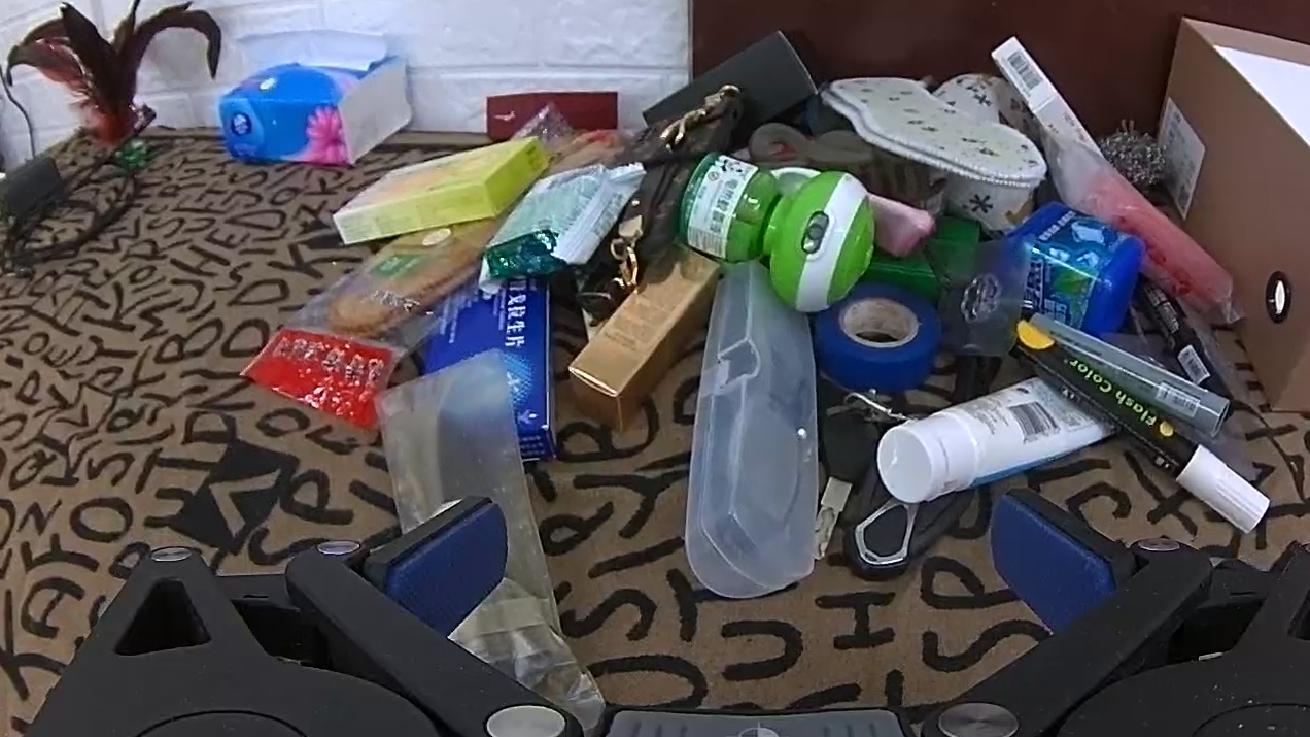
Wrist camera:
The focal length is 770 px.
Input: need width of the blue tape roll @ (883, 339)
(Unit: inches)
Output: 2.2
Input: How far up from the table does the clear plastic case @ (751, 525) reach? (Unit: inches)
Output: 1.6
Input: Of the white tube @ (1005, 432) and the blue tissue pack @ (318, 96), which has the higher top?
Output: blue tissue pack
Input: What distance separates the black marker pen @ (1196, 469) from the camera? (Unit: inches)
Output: 10.7
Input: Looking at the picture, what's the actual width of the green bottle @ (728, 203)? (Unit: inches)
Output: 1.5
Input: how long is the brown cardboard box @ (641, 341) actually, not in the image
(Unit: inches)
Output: 3.5
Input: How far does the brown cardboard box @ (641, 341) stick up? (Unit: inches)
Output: 1.4
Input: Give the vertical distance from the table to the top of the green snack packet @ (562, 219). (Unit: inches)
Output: 2.6
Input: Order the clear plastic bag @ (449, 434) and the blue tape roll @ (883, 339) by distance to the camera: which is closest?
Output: clear plastic bag
